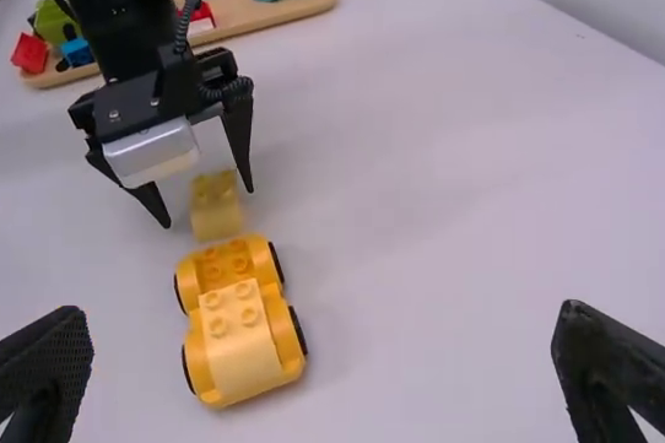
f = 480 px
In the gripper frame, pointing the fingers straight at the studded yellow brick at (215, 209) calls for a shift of 2.8 inches left and 4.1 inches down.
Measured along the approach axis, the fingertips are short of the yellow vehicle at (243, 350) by 3.7 inches.
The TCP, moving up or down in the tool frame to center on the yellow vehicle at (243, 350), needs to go 4.3 inches down.
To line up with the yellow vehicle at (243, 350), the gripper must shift left.
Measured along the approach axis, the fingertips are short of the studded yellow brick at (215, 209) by 8.3 inches.
